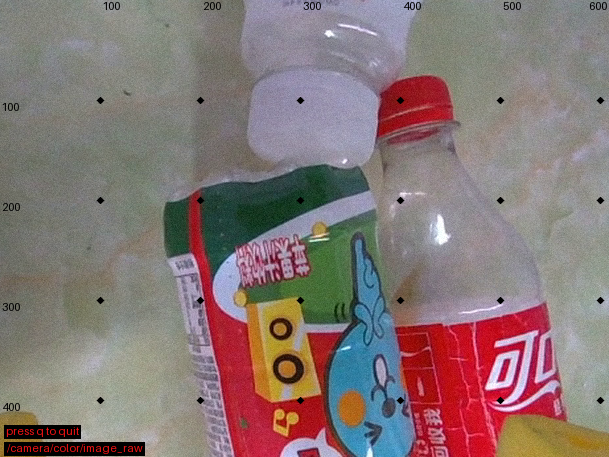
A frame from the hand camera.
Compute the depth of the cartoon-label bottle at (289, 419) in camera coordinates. 12.6 centimetres
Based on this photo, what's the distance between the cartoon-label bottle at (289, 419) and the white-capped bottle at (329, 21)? 10.7 centimetres
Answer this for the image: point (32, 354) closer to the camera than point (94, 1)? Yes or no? yes
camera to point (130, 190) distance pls 16.8 centimetres
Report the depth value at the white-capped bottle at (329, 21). 14.8 centimetres
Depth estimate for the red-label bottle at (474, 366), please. 15.8 centimetres
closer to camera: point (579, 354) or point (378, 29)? point (378, 29)
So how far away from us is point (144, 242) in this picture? 16.8 centimetres
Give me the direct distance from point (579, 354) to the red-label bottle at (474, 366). 14.3 centimetres
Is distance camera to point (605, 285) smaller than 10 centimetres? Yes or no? no
